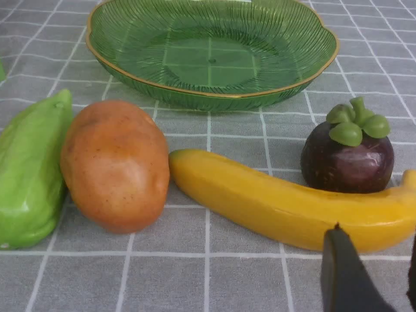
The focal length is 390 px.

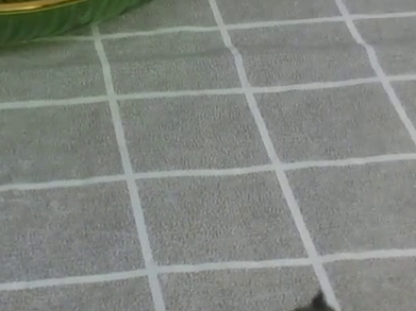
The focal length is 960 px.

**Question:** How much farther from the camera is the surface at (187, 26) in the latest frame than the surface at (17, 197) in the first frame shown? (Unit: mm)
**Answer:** 147 mm

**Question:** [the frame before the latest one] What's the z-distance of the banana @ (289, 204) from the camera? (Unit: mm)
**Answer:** 233 mm

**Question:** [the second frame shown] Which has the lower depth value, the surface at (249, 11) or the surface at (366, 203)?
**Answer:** the surface at (366, 203)

